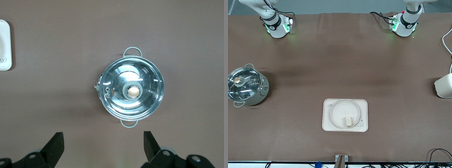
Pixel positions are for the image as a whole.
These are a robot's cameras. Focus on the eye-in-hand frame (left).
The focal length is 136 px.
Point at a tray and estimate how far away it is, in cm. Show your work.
Position in the image: (4, 45)
Edge pixels: (6, 21), (6, 70)
Size in pixels = 70 − 21 = 49 px
Physical size ≈ 21.4 cm
Depth = focal length × physical size ÷ size in pixels = 136 × 21.4 ÷ 49 = 59.4 cm
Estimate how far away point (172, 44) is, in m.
0.615
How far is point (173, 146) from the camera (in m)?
0.669
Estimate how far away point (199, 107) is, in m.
0.648
